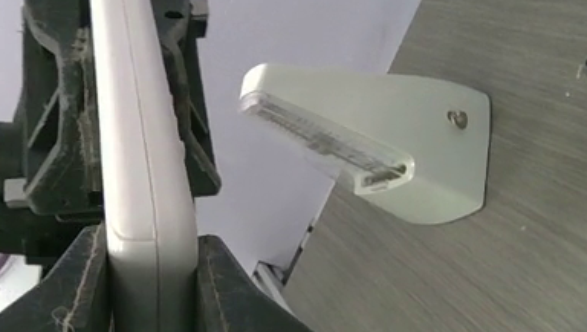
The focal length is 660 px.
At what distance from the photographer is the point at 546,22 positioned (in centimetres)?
56.5

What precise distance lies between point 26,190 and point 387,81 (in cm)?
38.2

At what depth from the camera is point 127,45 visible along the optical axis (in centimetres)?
15.9

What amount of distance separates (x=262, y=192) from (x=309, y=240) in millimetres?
93

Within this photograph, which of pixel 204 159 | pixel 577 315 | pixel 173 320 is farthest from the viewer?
pixel 577 315

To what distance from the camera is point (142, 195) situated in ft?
0.40

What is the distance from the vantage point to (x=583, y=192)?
48.6 centimetres

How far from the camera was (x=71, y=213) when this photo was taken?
0.735 feet

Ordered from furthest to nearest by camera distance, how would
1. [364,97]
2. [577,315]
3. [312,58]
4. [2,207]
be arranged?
1. [312,58]
2. [364,97]
3. [577,315]
4. [2,207]

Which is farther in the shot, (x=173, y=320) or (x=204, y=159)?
(x=204, y=159)

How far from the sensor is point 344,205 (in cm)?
73.7

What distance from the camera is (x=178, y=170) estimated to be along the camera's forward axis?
13.0cm

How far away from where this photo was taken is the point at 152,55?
6.23 inches

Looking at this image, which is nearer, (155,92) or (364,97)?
(155,92)

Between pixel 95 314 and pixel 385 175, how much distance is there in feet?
1.54

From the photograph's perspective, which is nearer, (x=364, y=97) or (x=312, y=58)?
(x=364, y=97)

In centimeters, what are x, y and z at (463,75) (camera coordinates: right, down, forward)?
(14.8, -8.1, 63.3)

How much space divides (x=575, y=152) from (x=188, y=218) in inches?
17.08

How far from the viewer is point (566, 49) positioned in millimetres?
538

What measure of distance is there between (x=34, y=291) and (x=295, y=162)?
0.73 meters

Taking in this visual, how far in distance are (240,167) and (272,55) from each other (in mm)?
140

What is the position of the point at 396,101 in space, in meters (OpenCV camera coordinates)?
(0.078, -0.051, 0.549)

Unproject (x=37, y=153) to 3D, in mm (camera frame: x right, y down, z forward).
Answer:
(-90, -4, 222)
